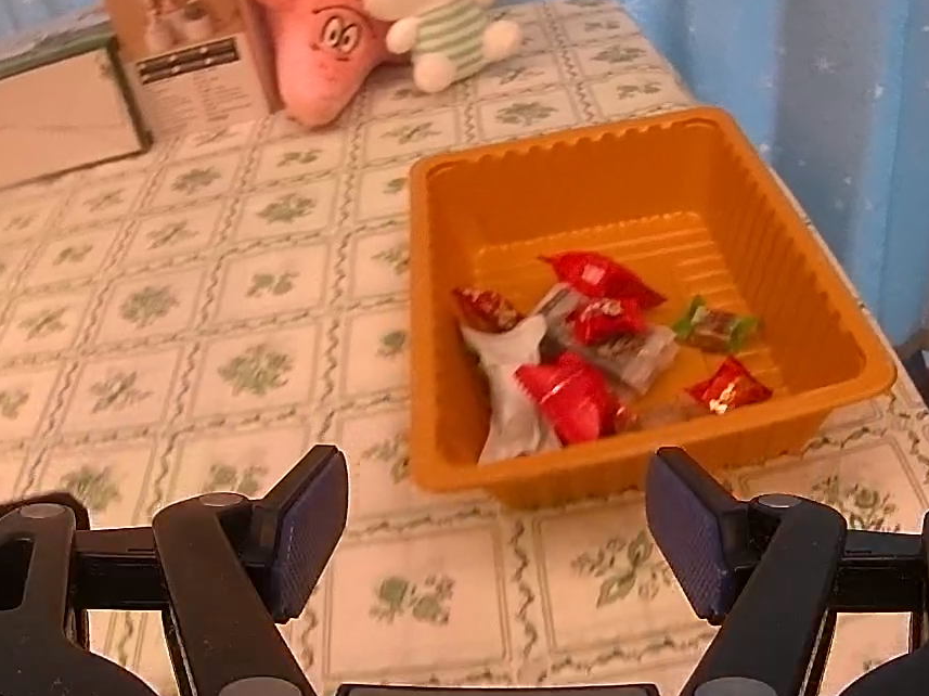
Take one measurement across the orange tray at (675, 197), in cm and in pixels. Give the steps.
True span ≈ 21.5 cm
Edge pixels: (413, 346), (832, 264)
Apparent span = √((832 − 413)² + (346 − 264)²) = 427 px
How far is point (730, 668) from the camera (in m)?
0.061
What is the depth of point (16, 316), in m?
0.588
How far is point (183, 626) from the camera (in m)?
0.067
